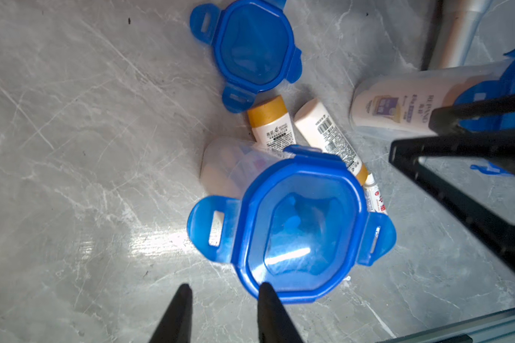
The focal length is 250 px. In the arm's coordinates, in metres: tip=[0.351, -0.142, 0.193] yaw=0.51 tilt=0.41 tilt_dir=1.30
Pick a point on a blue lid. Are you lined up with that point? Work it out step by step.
Blue lid: at (248, 33)
Where the gripper would land: (205, 245)
Error right in the image ~ 0.074 m
Error up in the image ~ 0.134 m
Image right, in the arm's axes = (cos(yaw), sin(yaw)) = (cos(0.51), sin(0.51)) = (0.873, 0.488)
Image up, in the arm's axes = (-sin(yaw), cos(yaw)) = (-0.488, 0.873)
Move = error right * image right + error up * image up = 0.074 * (0.873, 0.488) + 0.134 * (-0.488, 0.873) = (-0.001, 0.153) m
Target = tip + move = (0.351, -0.142) + (-0.001, 0.153) = (0.350, 0.011) m
Distance to move = sqrt((-0.001)**2 + 0.153**2) = 0.153 m
Lined up (within 0.02 m)? 0.153 >= 0.02, so no
